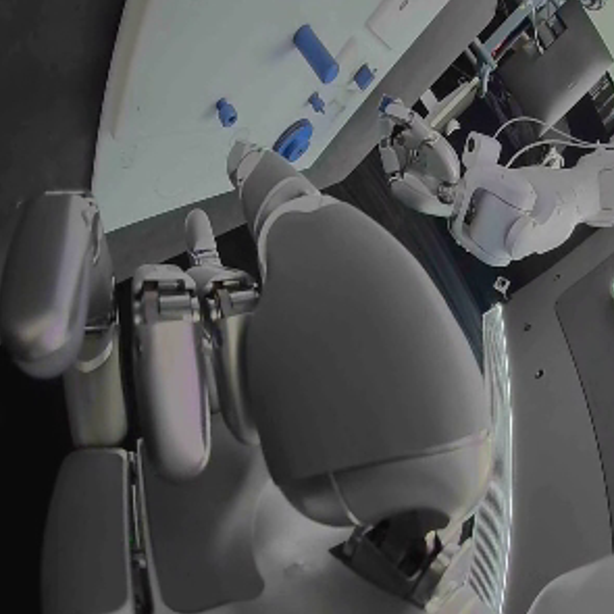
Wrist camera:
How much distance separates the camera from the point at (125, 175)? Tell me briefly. 174 millimeters, roughly.
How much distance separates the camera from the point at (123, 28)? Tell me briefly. 85 millimeters, roughly.
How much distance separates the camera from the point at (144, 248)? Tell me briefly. 301 millimeters, roughly.
